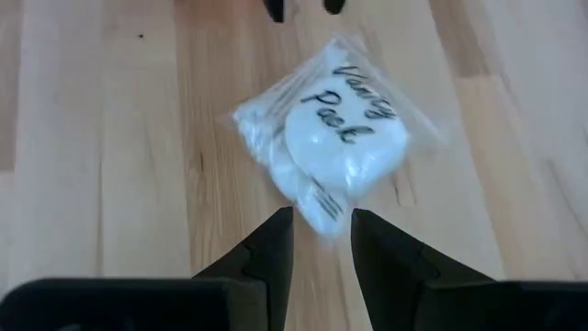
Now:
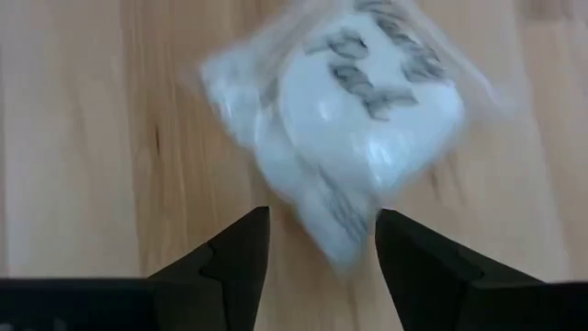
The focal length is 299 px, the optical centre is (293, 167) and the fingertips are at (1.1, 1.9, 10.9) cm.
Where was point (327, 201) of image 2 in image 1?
[317, 196]
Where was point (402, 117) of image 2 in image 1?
[365, 141]
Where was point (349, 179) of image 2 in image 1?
[331, 183]
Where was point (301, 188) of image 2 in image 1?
[300, 189]
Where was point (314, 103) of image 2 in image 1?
[308, 134]
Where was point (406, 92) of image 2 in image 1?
[366, 125]
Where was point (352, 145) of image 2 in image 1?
[332, 161]
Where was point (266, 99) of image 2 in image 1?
[276, 131]
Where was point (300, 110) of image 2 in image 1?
[299, 139]
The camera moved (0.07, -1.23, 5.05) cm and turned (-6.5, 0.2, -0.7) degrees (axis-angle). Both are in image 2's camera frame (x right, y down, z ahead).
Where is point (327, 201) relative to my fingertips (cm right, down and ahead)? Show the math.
Same point in image 1: (317, 196)
Lens distortion: small
With the camera's turn undone = (317, 196) rotated by (6.5, -0.2, 0.7) degrees = (316, 162)
Disparity in y = 162 - 201 = -39 px
Pixels from centre = 162 - 167 = -5 px
Depth = (focal length × move down - pixels from centre × move ahead) / disparity = (299 × (-1.23) - (-5) × 5.05) / (-39) = (-367.77 - (-25.25)) / (-39) = -342.52 / (-39) = 8.8 cm
Right of the camera = (x - centre x) × depth / focal length = (327 - 293) × 8.8 / 299 = 1.0 cm
Down from the camera = (y - centre y) × depth / focal length = (201 - 167) × 8.8 / 299 = 1.0 cm
Offset = (right, down, depth) - fingertips = (1.0, 1.0, 8.8) - (1.1, 1.9, 10.9) = (-0.1, -0.9, -2.1) cm
If I closed now, would that point be between the fingertips? maybe
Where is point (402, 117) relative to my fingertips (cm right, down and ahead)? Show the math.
Same point in image 1: (365, 141)
Lens distortion: small
With the camera's turn undone = (365, 141) rotated by (6.5, -0.2, 0.7) degrees = (366, 107)
Disparity in x = 366 - 402 = -36 px
Pixels from centre = 366 - 293 = 73 px
Depth = (focal length × move right - pixels from centre × move ahead) / disparity = (299 × 0.07 - 73 × 5.05) / (-36) = (20.93 - 368.65) / (-36) = -347.72 / (-36) = 9.7 cm
Right of the camera = (x - centre x) × depth / focal length = (402 - 293) × 9.7 / 299 = 3.5 cm
Down from the camera = (y - centre y) × depth / focal length = (117 - 167) × 9.7 / 299 = -1.6 cm
Offset = (right, down, depth) - fingertips = (3.5, -1.6, 9.7) - (1.1, 1.9, 10.9) = (2.4, -3.5, -1.2) cm
If I closed now, would that point be between the fingertips? no
